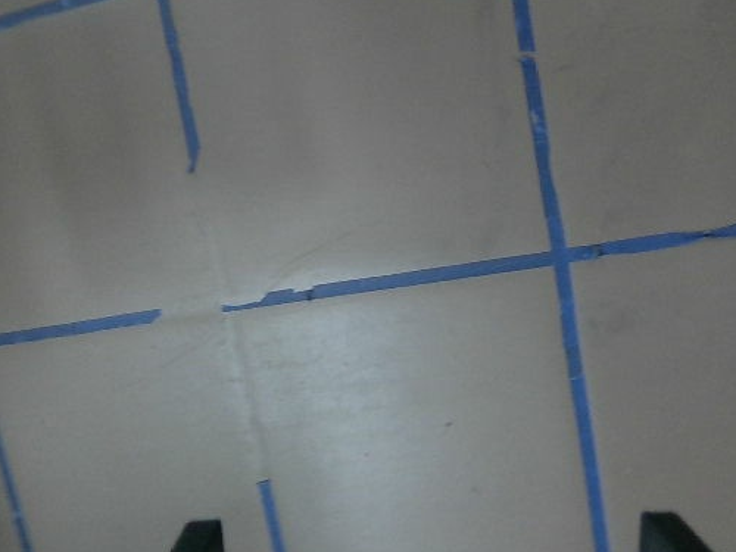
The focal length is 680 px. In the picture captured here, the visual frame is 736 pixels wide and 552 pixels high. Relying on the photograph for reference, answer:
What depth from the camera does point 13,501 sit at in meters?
0.598

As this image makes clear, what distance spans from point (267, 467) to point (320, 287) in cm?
15.1

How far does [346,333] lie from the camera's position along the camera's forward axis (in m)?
0.500

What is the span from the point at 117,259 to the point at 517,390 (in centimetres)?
31.8

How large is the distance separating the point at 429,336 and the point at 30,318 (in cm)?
32.8

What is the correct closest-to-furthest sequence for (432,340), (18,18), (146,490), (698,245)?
(698,245) < (432,340) < (18,18) < (146,490)

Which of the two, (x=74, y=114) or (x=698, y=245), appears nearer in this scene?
(x=698, y=245)

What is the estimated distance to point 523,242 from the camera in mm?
460

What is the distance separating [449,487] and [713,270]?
236mm

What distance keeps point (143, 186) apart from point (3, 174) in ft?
0.403

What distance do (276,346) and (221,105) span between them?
180 millimetres

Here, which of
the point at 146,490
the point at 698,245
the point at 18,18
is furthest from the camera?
the point at 146,490

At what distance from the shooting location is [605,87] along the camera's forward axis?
433 millimetres

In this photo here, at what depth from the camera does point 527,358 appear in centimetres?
47.2

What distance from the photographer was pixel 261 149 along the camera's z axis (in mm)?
493

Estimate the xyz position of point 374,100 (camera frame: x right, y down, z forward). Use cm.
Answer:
(0.5, -11.9, 46.8)

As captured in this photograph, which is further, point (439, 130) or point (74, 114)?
point (74, 114)

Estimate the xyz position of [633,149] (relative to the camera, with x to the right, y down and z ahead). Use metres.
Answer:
(0.169, -0.081, 0.434)

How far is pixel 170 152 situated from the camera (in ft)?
1.672

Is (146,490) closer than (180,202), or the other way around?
(180,202)

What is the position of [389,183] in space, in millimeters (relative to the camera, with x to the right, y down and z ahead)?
(15, -64, 475)

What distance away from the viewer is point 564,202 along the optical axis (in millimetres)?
450

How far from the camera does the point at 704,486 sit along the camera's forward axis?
1.500ft
